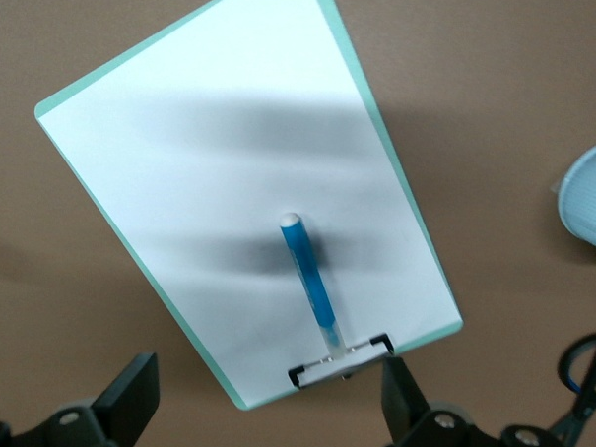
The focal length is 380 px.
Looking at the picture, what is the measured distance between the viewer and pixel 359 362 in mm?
334

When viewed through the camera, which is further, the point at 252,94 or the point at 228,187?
the point at 228,187

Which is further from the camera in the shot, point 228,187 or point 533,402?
point 533,402

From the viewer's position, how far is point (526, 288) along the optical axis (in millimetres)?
313

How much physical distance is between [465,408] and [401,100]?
28.9 cm

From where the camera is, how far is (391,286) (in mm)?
313

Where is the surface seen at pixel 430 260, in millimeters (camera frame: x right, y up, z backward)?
(106, -30, -304)

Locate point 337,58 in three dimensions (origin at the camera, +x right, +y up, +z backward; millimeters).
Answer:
(27, 111, -258)

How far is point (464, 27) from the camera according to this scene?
25.1 centimetres

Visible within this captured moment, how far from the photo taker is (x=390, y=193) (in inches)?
11.32

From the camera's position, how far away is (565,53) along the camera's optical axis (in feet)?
0.83

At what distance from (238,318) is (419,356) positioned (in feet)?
0.54

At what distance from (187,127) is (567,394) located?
408 millimetres

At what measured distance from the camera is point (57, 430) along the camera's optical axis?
100 millimetres

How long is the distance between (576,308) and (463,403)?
0.13 meters

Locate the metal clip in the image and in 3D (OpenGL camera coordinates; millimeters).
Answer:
(341, 361), at (38, -123, -336)

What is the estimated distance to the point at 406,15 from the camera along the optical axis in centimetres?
24.9
